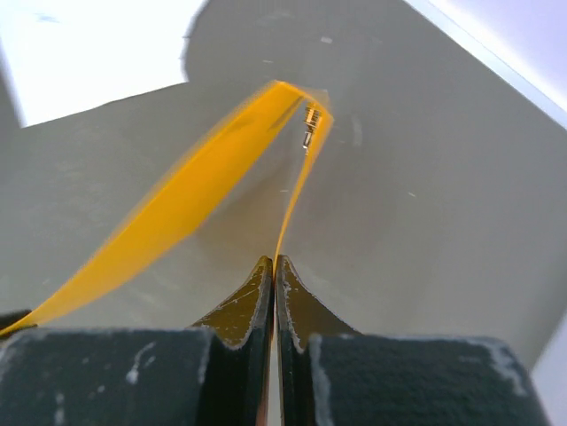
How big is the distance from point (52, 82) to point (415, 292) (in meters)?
0.57

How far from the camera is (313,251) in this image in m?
0.49

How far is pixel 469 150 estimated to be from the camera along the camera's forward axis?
517mm

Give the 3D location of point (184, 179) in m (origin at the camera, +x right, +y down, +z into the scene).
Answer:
(-0.131, -0.048, 0.461)

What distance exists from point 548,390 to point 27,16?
90.1 cm

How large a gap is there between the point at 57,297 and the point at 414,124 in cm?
54.2

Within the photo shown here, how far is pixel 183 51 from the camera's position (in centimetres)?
46.2

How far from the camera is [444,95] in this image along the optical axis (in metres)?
0.51

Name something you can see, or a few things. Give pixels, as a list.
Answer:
- metal clip [310,120]

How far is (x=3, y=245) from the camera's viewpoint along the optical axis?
43.6cm

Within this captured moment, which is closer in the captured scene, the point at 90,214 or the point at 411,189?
the point at 90,214

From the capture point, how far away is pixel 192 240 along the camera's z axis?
0.47 meters

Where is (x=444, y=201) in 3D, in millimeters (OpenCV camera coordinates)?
(238, -22, 512)

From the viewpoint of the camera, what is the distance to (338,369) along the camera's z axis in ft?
0.10

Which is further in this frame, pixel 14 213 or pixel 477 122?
pixel 477 122

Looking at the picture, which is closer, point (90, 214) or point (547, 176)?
point (90, 214)

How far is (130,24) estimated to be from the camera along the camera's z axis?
1.485 feet

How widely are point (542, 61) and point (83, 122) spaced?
2.105ft
